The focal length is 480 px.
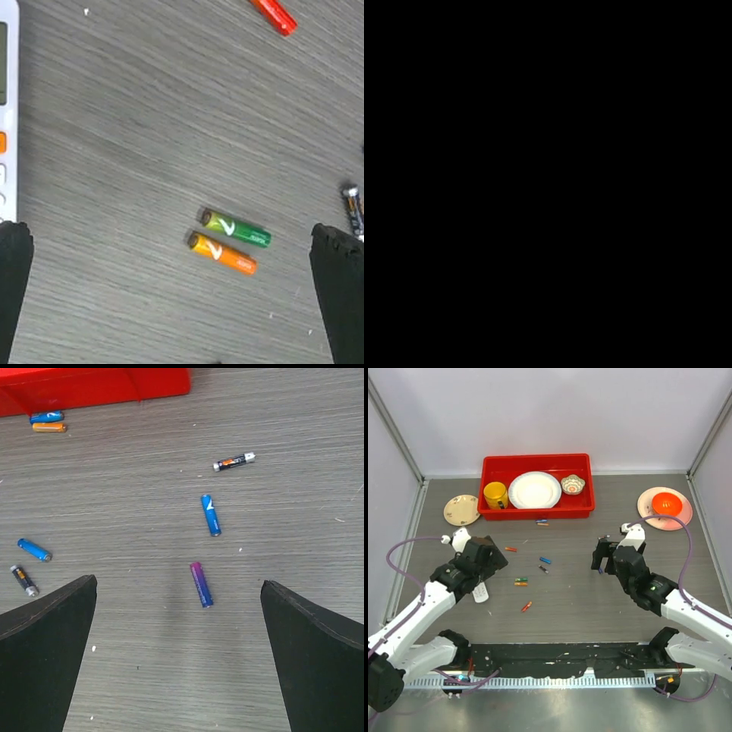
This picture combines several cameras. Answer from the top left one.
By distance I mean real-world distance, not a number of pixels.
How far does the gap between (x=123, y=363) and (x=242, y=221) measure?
10.6cm

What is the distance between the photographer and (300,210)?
29.7 cm

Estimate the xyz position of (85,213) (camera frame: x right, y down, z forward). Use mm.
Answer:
(-51, 17, 252)

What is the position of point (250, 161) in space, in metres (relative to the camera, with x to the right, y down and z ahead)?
(0.040, -0.012, 0.280)

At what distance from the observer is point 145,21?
0.246m

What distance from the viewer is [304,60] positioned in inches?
11.07

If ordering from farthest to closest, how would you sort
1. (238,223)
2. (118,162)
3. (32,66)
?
(238,223) > (118,162) > (32,66)

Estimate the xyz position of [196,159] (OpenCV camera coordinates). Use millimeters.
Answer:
(8, -12, 268)

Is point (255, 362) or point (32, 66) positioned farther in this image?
point (255, 362)

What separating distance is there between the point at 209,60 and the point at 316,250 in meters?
0.146

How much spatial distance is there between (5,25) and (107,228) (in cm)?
11.1

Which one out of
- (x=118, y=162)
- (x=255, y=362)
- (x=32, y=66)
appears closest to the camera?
(x=32, y=66)

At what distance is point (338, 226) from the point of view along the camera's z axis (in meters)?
0.309

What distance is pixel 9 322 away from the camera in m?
0.131

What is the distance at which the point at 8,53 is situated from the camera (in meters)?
0.208

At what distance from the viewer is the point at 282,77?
278 millimetres

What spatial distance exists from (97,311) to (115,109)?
110 millimetres

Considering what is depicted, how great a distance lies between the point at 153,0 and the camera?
0.807 feet

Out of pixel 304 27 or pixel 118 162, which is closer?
pixel 118 162

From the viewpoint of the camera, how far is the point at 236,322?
0.965 ft

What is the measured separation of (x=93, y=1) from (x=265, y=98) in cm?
10.8

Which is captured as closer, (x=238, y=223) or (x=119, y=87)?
(x=119, y=87)
